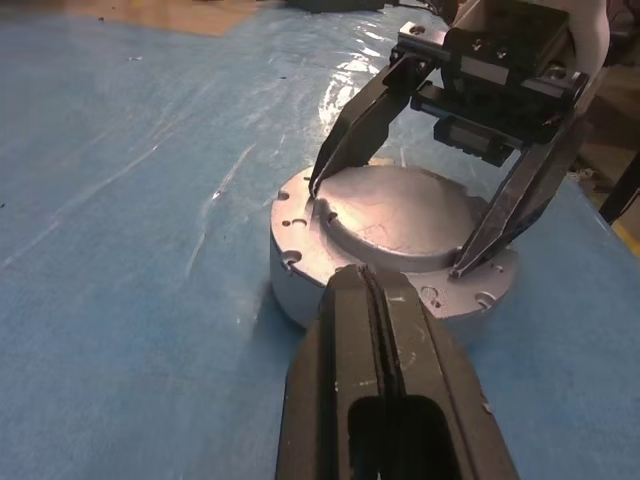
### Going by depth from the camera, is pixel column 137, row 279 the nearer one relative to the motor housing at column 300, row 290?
no

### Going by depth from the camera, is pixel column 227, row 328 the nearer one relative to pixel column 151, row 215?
yes

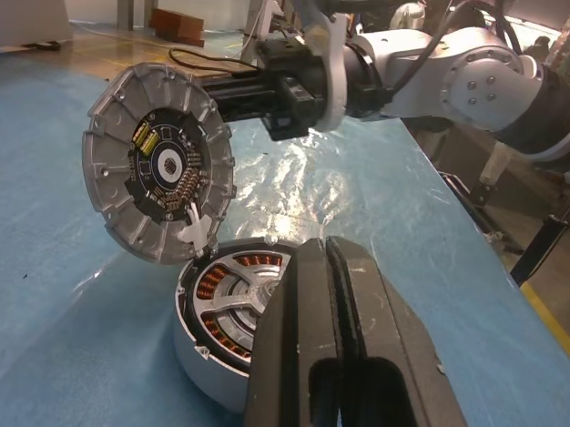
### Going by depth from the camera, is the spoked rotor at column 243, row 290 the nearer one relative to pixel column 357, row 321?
no

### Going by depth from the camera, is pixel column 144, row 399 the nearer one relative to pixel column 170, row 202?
yes

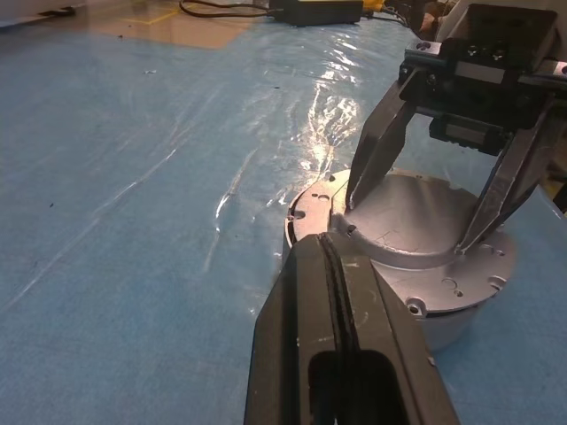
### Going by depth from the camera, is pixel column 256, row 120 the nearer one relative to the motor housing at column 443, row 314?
no

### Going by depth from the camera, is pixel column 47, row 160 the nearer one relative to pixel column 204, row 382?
no

